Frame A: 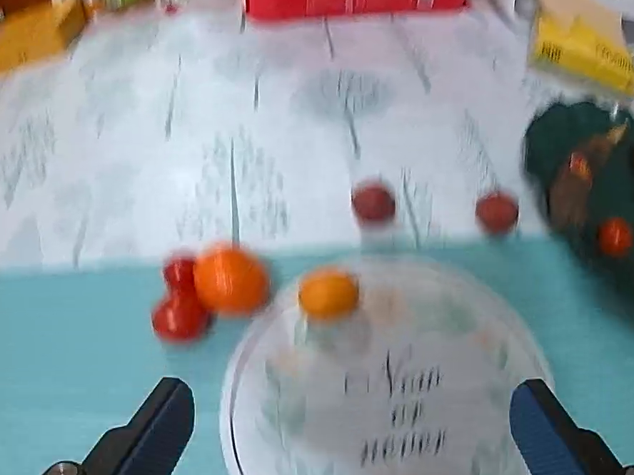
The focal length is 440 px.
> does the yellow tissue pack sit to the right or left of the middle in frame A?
right
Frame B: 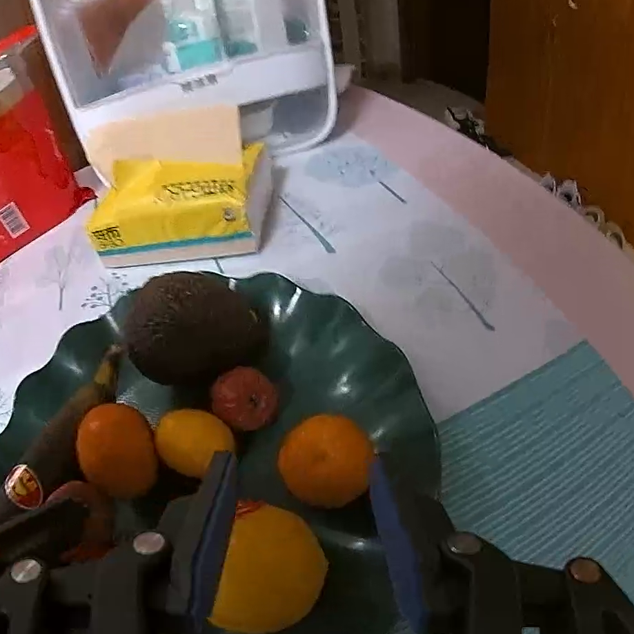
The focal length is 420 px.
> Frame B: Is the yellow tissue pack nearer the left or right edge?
left
